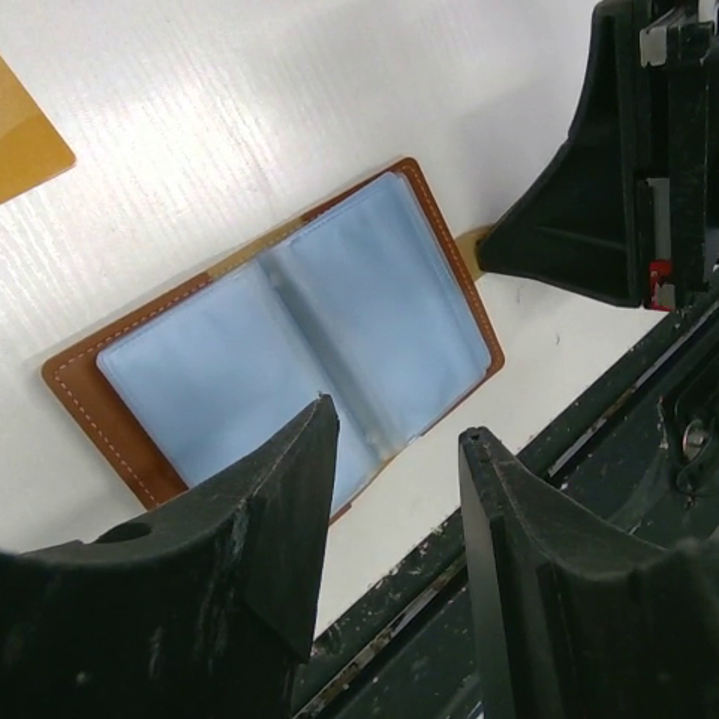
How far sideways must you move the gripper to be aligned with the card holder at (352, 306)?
left: 0.020 meters
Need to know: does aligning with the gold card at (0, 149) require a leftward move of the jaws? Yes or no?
yes
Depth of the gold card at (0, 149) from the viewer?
0.166 meters
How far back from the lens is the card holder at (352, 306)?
0.224 meters
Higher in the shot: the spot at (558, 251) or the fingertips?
the spot at (558, 251)
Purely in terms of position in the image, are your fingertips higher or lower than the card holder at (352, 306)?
lower
